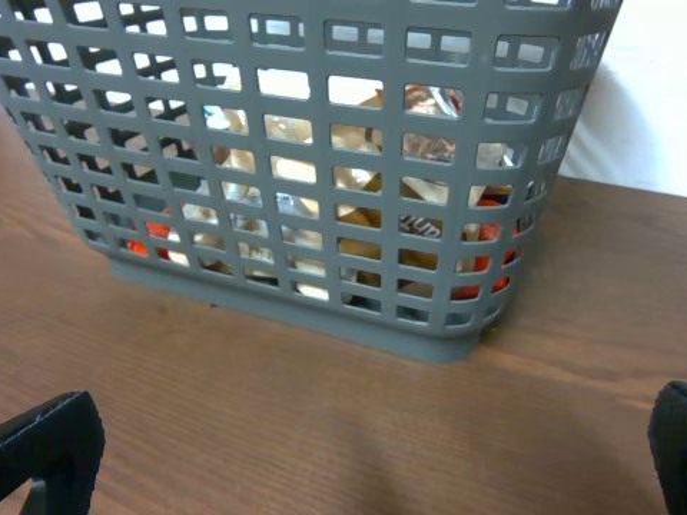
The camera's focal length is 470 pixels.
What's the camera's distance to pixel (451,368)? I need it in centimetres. Around 31.6 centimeters.
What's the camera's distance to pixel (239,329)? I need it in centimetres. Around 35.3 centimeters.
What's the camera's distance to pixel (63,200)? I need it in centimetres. Around 35.6 centimeters.
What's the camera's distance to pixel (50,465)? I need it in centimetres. Around 8.4 centimeters.
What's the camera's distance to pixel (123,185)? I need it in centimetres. Around 30.8 centimeters.
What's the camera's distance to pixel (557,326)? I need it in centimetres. Around 34.6 centimeters.
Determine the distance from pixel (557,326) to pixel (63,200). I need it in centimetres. Around 38.1 centimeters.
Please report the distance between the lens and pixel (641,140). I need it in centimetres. Around 50.4 centimeters.
